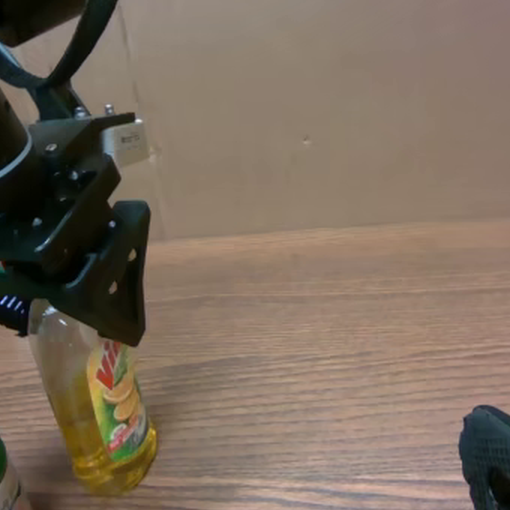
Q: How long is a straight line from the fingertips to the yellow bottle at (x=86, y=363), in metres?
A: It's 0.191 m.
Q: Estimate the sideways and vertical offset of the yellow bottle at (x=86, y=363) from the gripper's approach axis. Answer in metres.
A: It's 0.080 m left and 0.096 m down in the gripper's frame.
